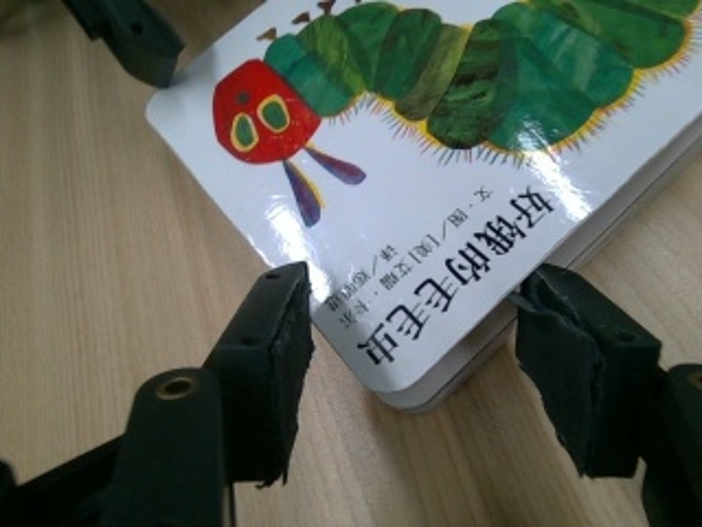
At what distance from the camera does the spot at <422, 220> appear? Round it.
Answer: About 4 inches.
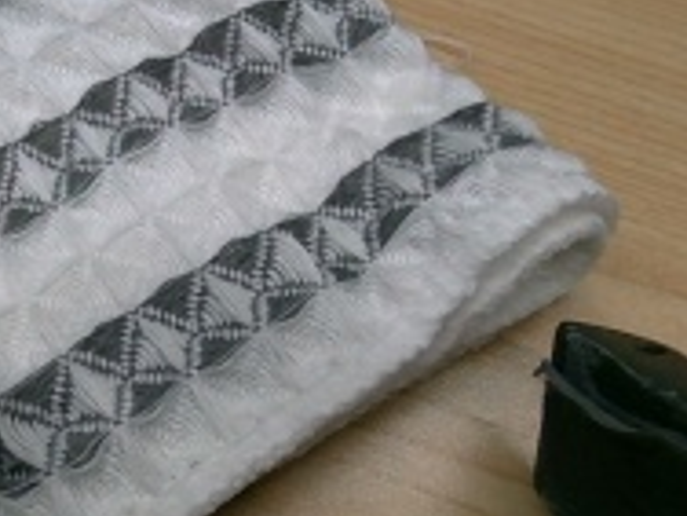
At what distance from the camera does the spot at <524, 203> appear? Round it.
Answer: About 5 inches.
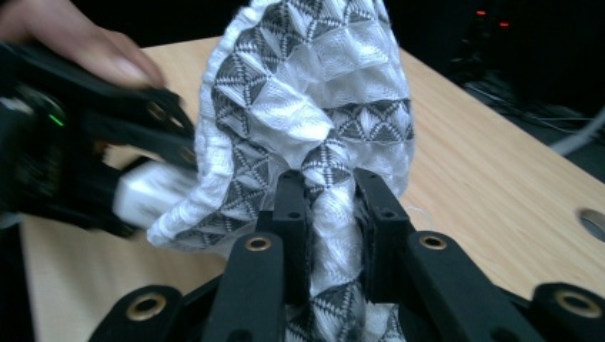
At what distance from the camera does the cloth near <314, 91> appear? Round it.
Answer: About 4 inches.
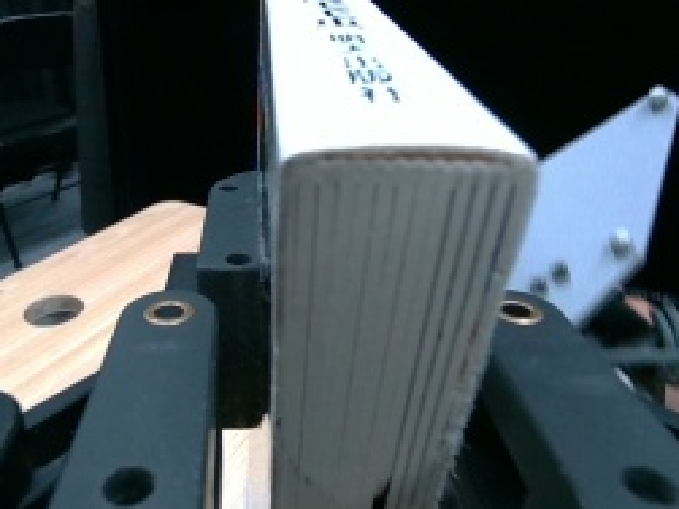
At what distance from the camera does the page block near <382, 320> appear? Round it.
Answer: About 2 inches.
